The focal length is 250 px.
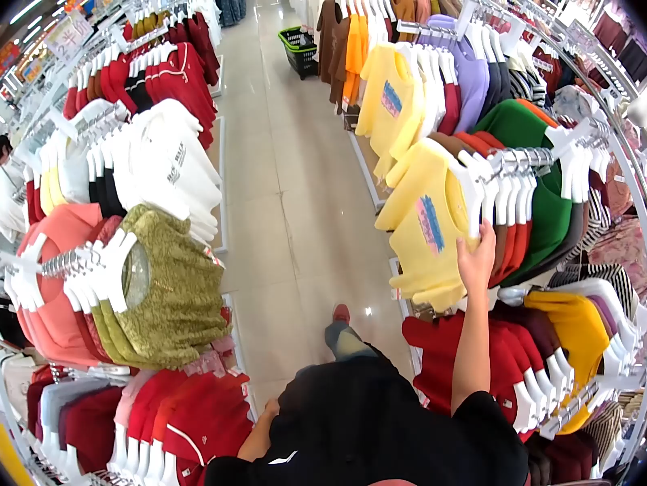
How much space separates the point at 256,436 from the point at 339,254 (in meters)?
1.245

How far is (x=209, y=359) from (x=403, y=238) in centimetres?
124.3

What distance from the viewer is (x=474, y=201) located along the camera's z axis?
449 millimetres

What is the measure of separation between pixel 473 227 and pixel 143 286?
0.831 m

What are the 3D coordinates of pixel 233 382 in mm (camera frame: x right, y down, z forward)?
(-352, 542, 827)

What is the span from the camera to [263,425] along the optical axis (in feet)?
1.581

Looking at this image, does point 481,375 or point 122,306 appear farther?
point 122,306

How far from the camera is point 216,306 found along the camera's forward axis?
96.1cm

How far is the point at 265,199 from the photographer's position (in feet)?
5.637

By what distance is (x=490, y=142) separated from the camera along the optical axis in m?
0.561

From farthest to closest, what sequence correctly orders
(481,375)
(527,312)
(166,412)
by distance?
(527,312)
(166,412)
(481,375)

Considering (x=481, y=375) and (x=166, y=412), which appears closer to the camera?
(x=481, y=375)

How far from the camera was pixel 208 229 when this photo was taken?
101.8 centimetres

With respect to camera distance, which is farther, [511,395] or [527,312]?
[527,312]

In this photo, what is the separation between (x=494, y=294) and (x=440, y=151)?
1.662ft

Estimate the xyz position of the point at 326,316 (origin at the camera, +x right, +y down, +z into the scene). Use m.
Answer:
(0.017, 0.442, 1.467)

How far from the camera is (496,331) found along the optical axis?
467 millimetres

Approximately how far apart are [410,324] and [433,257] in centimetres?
37.3

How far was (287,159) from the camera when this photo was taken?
182.0cm

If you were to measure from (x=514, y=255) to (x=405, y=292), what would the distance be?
1.600 feet

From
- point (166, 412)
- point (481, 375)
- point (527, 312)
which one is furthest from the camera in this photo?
point (527, 312)

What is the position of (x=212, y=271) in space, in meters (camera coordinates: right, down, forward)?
(-0.465, 0.119, 0.979)

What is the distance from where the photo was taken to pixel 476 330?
0.385 meters
